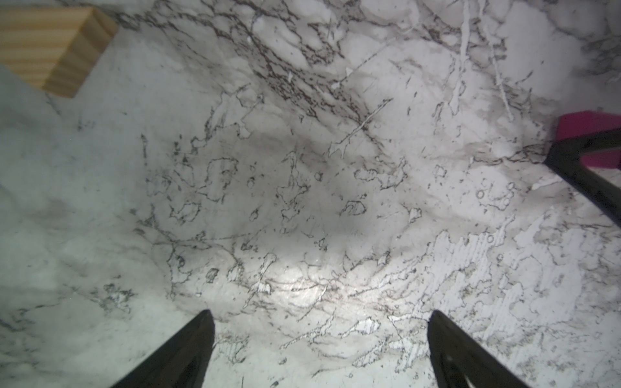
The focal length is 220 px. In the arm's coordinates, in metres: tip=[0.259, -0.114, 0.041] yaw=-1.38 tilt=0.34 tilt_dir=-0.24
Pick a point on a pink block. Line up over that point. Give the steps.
Pink block: at (576, 128)
Where the gripper would land: (307, 277)
Gap right in the picture: about 0.166 m
Gap up in the picture: about 0.085 m
Picture right, in the arm's axes = (cos(yaw), sin(yaw)) = (cos(-1.38), sin(-1.38)) = (0.190, -0.982)
Picture up, in the arm's axes = (-sin(yaw), cos(yaw)) = (0.982, 0.190)
Move = gap right * picture right + gap up * picture up = 0.166 * (0.190, -0.982) + 0.085 * (0.982, 0.190) = (0.115, -0.147) m
Goal = tip + move = (0.259, -0.114) + (0.115, -0.147) = (0.374, -0.261) m
Distance to move = sqrt(0.115^2 + (-0.147)^2) = 0.187 m
Lined up already (within 0.02 m)? 0.187 >= 0.02, so no
